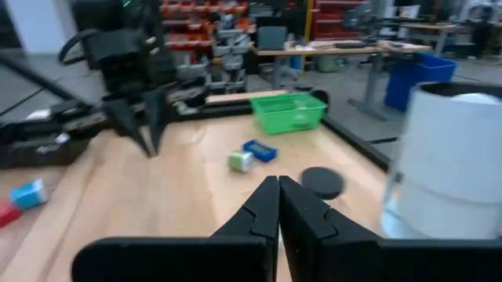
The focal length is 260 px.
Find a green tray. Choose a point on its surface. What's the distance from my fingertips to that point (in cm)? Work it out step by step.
Where the fingertips would meet: at (277, 185), depth ≈ 10.9 cm
Green tray: at (288, 113), depth ≈ 55.7 cm
Ahead = object depth - fingertip depth = 55.7 - 10.9 = 44.8 cm
Right of the fingertips ≈ 6.7 cm
Down from the fingertips ≈ -8.2 cm
Distance = √(ahead² + right² + down²) = √(44.8² + 6.7² + (-8.2)²) = 46.0 cm
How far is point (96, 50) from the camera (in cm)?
27.7
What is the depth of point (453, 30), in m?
4.351
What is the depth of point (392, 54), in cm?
268.3
